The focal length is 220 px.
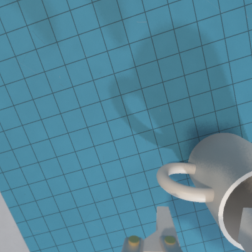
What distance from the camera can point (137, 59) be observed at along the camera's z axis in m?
0.199

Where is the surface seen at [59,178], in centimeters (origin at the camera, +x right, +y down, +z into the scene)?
(-6.9, 5.4, 22.6)

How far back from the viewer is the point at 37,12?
191 millimetres

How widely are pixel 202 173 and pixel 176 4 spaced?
0.141 m

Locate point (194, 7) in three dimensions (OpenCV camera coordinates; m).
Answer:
(0.057, -0.098, 0.189)

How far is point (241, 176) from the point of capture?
137 millimetres

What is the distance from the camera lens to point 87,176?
224mm

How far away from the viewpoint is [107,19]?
19.2 centimetres

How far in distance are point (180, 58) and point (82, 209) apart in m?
0.180

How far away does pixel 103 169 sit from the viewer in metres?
0.223

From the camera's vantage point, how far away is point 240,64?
19.8cm

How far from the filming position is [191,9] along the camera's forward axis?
0.620 ft

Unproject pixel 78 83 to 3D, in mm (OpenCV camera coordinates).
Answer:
(-43, -38, 204)

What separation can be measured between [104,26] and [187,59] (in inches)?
3.06

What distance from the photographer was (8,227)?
0.951 metres
